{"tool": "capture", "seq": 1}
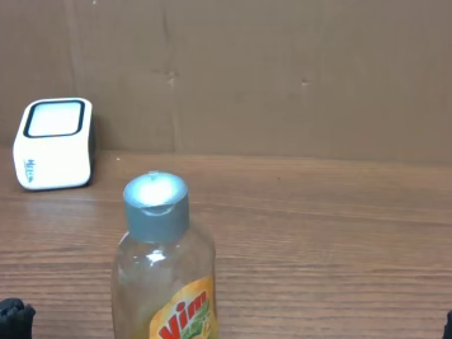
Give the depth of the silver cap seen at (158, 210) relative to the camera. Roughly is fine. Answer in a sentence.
The camera is 19 centimetres from the silver cap seen at (158, 210).
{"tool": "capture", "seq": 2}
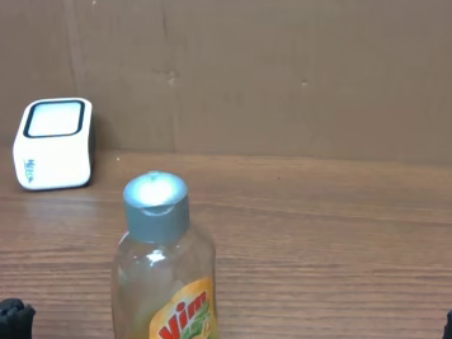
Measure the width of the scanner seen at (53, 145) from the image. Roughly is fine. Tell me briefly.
9 centimetres or so.
